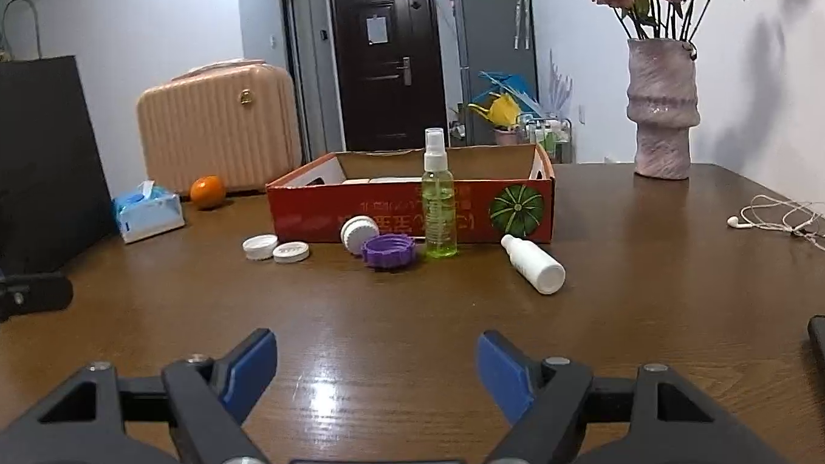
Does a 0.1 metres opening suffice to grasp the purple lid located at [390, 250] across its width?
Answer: yes
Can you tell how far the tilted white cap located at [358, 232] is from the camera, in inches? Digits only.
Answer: 18.6
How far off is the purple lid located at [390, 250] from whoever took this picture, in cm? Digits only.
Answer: 44.3
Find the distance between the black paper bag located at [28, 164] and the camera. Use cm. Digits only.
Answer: 50.8
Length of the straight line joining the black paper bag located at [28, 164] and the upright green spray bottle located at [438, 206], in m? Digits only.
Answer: 0.575
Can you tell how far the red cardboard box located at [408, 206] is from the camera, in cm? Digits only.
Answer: 49.1
